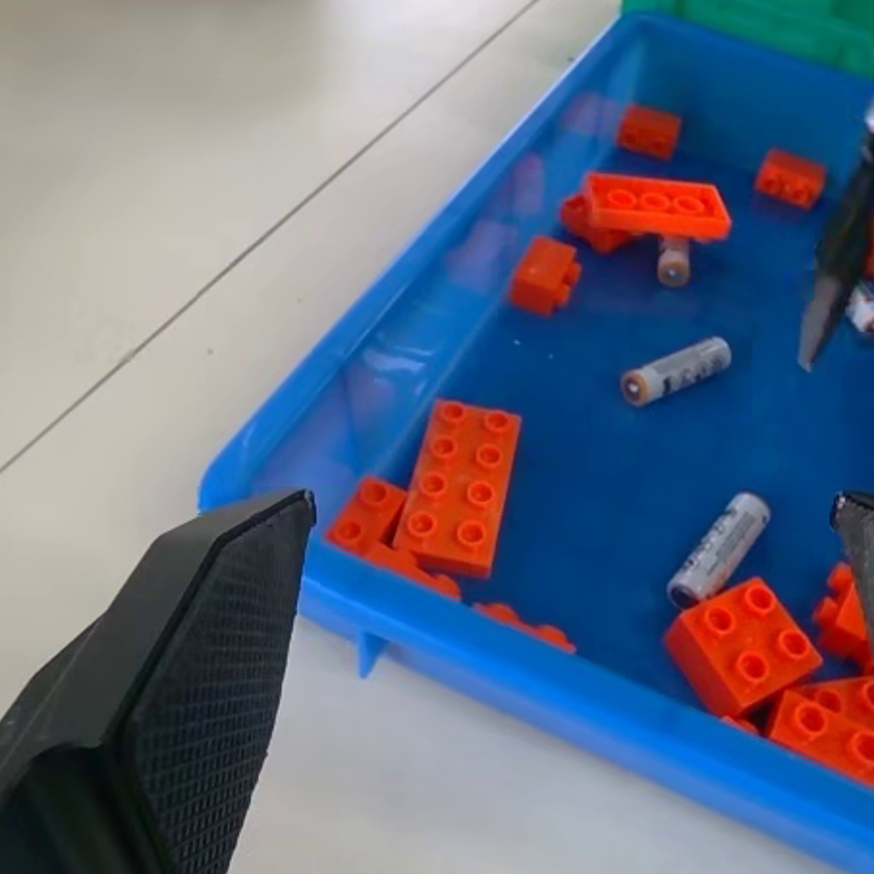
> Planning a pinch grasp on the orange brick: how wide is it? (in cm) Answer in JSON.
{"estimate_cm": 3.4}
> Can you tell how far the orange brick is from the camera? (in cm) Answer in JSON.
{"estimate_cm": 20.8}
